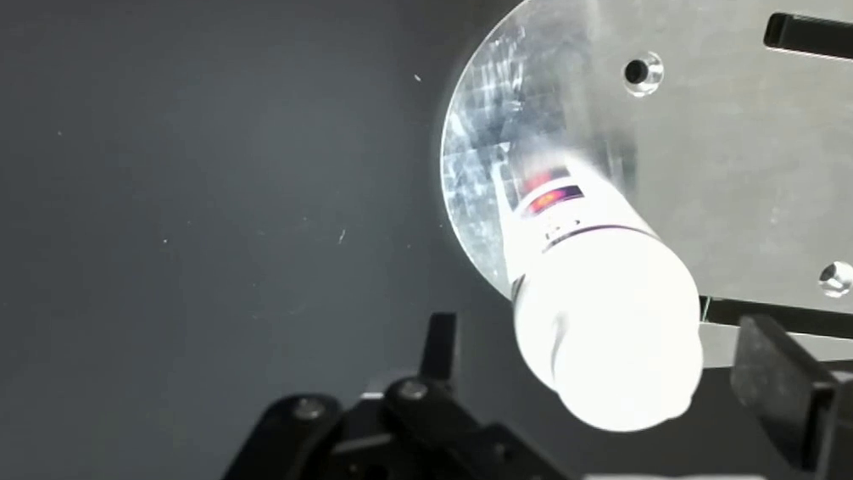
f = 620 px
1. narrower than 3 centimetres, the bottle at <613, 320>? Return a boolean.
false
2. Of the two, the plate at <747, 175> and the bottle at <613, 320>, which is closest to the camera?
the bottle
